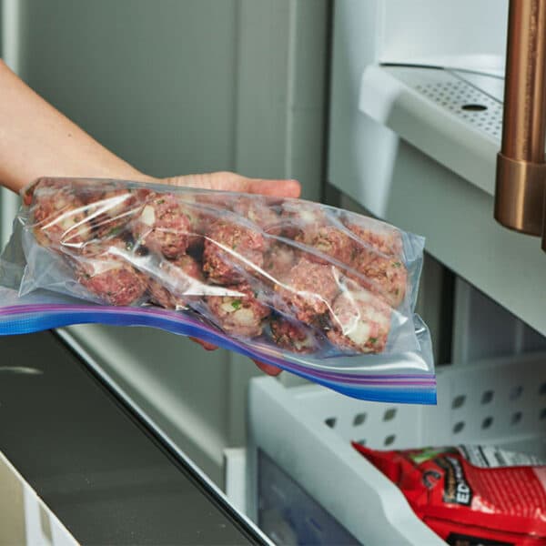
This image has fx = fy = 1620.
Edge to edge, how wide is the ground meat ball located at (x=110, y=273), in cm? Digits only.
4.2
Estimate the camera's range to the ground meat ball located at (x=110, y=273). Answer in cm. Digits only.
93.1
